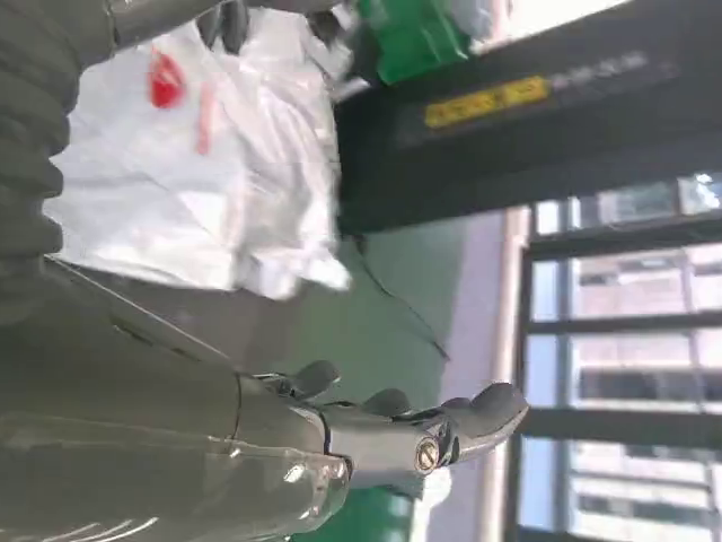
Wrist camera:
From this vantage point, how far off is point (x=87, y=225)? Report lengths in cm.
28.0
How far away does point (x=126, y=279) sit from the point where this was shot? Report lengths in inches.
11.8
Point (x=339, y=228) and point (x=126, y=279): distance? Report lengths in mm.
170
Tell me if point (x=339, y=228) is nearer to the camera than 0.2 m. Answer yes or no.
no
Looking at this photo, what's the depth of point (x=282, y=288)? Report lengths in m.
0.398
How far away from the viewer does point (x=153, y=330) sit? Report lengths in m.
0.311
